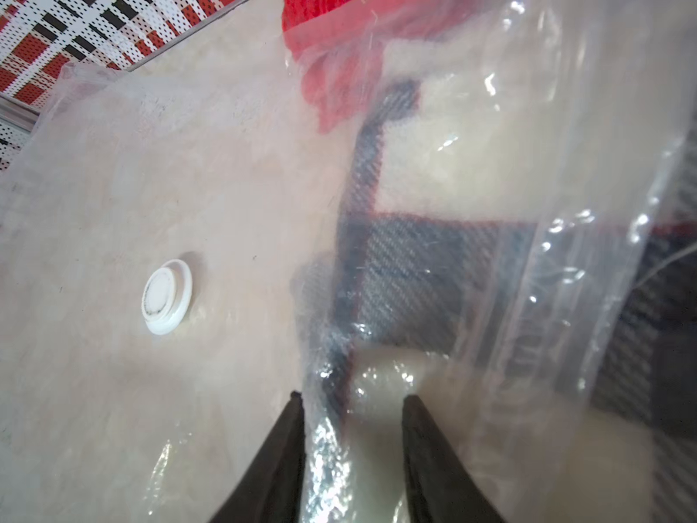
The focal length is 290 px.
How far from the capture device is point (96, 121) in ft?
1.537

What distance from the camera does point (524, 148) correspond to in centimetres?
8.7

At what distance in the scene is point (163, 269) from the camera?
258mm

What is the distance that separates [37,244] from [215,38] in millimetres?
375

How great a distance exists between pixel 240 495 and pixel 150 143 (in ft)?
1.332

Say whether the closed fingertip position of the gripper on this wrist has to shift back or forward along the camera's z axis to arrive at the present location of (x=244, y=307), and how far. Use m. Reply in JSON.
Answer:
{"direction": "forward", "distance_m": 0.111}

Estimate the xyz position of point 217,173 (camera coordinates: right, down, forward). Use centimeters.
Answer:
(-12.0, -7.5, 26.7)

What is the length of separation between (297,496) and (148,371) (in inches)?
8.17

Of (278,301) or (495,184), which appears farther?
(278,301)

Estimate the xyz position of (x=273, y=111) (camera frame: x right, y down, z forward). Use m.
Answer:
(-0.065, -0.122, 0.253)

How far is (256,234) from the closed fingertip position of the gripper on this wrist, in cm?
15.8

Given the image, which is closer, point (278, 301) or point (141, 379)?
point (278, 301)

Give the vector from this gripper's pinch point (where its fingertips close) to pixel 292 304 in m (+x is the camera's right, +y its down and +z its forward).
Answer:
(-0.036, -0.024, 0.093)

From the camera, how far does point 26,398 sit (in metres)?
0.311

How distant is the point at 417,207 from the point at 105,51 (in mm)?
610

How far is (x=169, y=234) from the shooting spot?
27.6 cm

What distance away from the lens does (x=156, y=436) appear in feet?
0.698

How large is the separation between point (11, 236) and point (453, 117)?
721 mm

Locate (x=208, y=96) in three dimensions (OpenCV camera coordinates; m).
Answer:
(-0.154, -0.169, 0.319)

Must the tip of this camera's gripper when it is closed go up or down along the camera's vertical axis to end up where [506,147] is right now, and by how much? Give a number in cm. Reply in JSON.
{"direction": "up", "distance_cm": 8.2}

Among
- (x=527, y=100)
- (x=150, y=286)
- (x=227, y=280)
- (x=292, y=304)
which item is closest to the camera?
(x=527, y=100)

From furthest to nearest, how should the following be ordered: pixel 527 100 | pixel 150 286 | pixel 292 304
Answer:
pixel 150 286, pixel 292 304, pixel 527 100

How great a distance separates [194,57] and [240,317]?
13.66 inches

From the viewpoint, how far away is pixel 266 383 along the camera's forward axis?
183 millimetres

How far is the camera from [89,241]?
349 mm

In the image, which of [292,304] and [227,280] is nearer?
[292,304]

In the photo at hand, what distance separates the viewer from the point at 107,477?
8.83 inches
